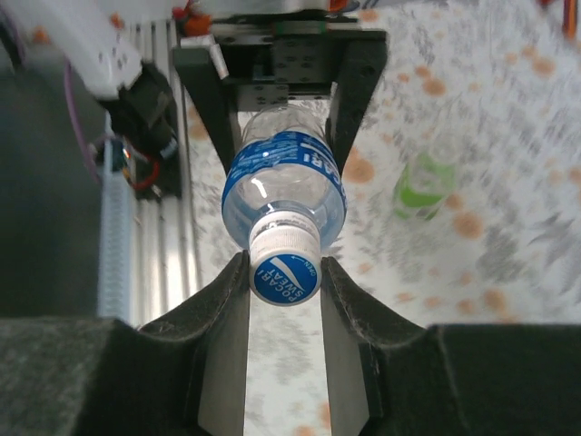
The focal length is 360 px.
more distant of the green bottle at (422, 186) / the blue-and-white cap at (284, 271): The green bottle
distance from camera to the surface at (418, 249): 489 mm
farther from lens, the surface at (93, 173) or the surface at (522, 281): The surface at (93, 173)
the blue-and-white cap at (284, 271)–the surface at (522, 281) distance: 464 mm
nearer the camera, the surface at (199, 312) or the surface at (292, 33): The surface at (199, 312)
